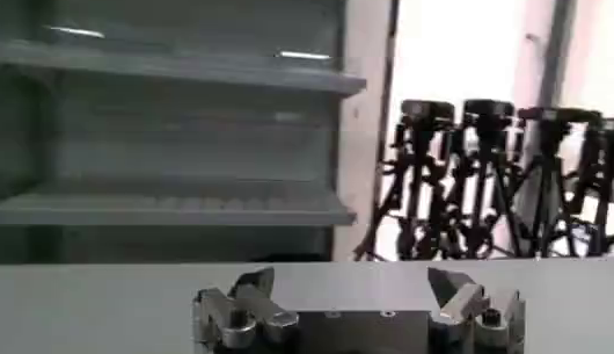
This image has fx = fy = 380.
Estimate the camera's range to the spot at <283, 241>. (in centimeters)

136.5 centimeters.

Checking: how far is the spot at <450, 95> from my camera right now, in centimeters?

169.1 centimeters.

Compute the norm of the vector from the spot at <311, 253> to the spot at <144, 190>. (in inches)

23.2 inches.

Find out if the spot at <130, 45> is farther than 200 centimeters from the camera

No.

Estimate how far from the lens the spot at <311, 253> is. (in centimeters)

137.3 centimeters.

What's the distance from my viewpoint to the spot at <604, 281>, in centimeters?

53.7 centimeters.

